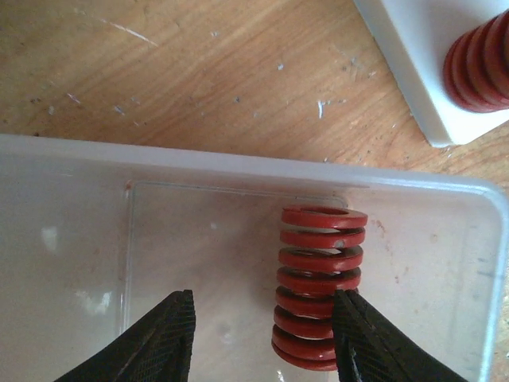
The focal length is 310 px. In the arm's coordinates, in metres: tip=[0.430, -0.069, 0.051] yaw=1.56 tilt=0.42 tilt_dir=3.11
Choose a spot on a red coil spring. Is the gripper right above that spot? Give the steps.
Red coil spring: at (318, 290)
Spot straight below the gripper: (262, 272)
Gap right in the picture ~ 0.017 m
Gap up in the picture ~ 0.003 m
Picture right, in the arm's axes = (cos(yaw), sin(yaw)) = (cos(1.56), sin(1.56)) = (0.011, 1.000)
Picture up, in the arm's axes = (-sin(yaw), cos(yaw)) = (-1.000, 0.011)
Move = gap right * picture right + gap up * picture up = 0.017 * (0.011, 1.000) + 0.003 * (-1.000, 0.011) = (-0.003, 0.017) m
New position = tip + move = (0.430, -0.069) + (-0.003, 0.017) = (0.427, -0.052) m
Length of the move = sqrt((-0.003)**2 + 0.017**2) = 0.017 m
Lined up (within 0.02 m)? 0.017 < 0.02, so yes
